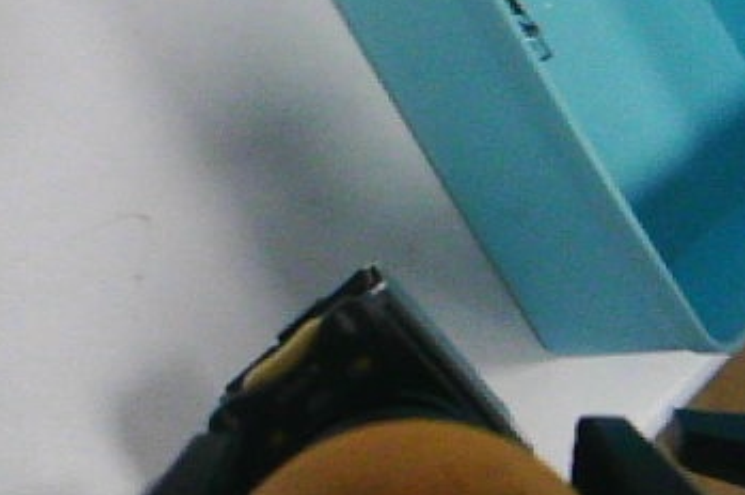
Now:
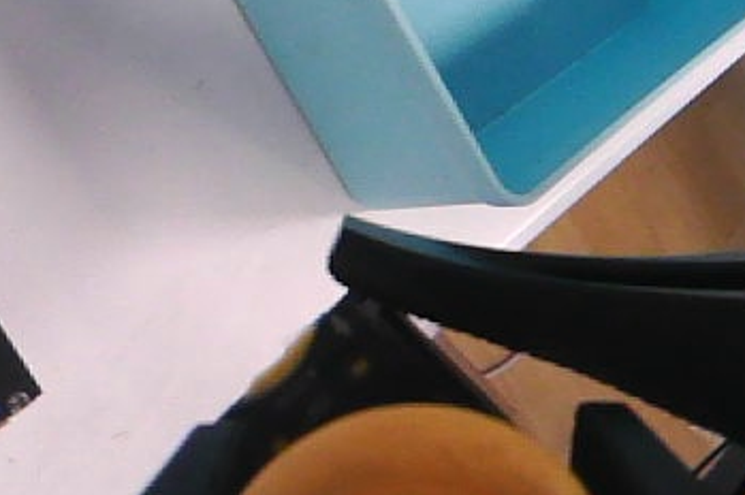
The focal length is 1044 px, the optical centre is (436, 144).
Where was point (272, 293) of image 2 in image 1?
hidden
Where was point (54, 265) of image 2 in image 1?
hidden
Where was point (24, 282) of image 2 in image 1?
hidden
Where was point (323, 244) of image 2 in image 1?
[522, 394]
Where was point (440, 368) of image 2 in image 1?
on the gripper
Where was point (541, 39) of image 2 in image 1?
[700, 191]
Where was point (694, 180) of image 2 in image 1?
out of view
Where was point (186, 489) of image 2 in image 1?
on the gripper
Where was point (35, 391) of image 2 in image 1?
out of view
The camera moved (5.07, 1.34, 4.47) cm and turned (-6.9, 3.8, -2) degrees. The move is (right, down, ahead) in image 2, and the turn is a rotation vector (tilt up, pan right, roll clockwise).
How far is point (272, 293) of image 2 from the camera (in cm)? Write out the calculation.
Same point in image 1: hidden, so can't triangulate
Depth ≈ 41.5 cm
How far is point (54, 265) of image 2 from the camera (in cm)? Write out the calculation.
Same point in image 1: hidden, so can't triangulate
Depth ≈ 36.9 cm
